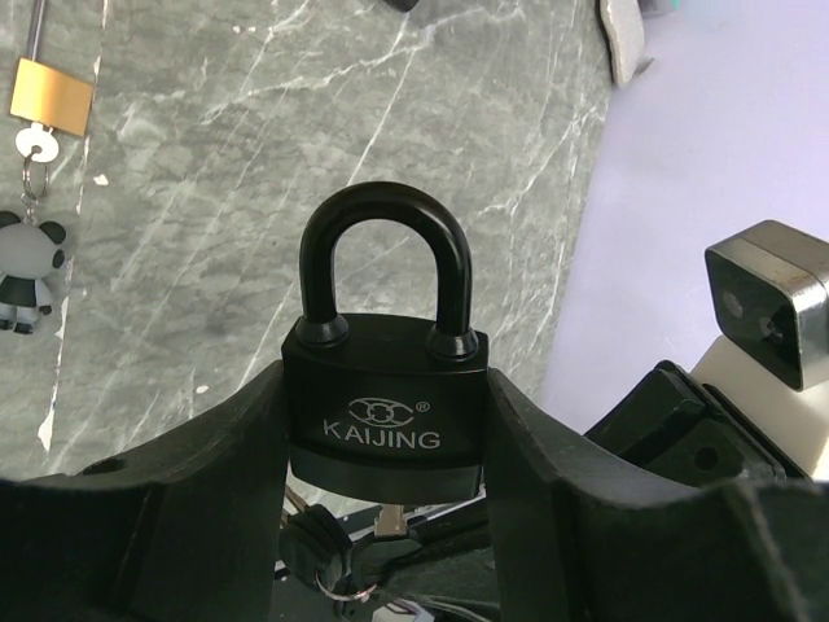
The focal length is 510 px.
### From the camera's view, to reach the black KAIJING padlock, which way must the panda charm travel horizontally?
Right.

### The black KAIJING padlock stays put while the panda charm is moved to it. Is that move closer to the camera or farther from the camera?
Closer.

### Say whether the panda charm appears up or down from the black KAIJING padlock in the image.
Up.

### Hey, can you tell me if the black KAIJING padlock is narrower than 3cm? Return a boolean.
False

